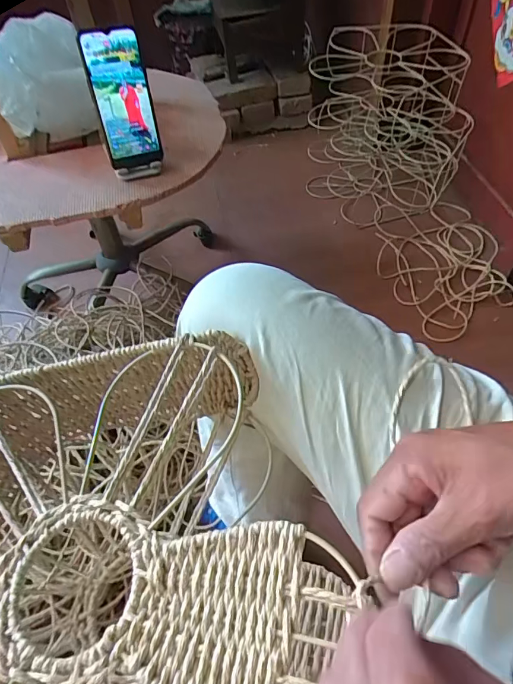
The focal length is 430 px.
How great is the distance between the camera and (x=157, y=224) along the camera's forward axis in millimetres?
1200

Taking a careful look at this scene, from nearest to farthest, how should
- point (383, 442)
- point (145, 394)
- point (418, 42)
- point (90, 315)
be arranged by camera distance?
point (383, 442) < point (145, 394) < point (90, 315) < point (418, 42)

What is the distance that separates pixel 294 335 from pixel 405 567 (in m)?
0.177

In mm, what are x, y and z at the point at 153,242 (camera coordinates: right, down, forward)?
(-250, -241, 1043)

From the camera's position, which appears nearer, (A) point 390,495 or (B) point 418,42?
(A) point 390,495

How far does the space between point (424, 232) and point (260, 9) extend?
65.8 cm

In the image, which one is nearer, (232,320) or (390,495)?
(390,495)

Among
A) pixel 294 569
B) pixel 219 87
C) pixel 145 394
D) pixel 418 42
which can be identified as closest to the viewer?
pixel 294 569

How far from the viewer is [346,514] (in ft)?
1.171

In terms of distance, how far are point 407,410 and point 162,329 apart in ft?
1.992

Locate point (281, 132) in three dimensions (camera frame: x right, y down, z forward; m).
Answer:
(0.079, -0.676, 1.387)

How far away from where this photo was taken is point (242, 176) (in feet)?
4.187

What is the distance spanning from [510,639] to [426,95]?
3.682 ft

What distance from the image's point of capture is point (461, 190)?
114.1 centimetres

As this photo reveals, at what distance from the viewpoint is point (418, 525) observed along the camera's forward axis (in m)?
0.254

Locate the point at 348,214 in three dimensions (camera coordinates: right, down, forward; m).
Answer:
(0.246, -0.343, 1.155)

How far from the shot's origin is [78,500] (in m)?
0.293

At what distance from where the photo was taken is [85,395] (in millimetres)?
397

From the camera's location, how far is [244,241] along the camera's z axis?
1.212m

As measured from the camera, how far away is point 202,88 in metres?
0.752

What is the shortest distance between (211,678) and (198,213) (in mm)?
1110

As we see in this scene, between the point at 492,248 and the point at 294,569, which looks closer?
the point at 294,569

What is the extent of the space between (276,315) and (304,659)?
25.2 centimetres
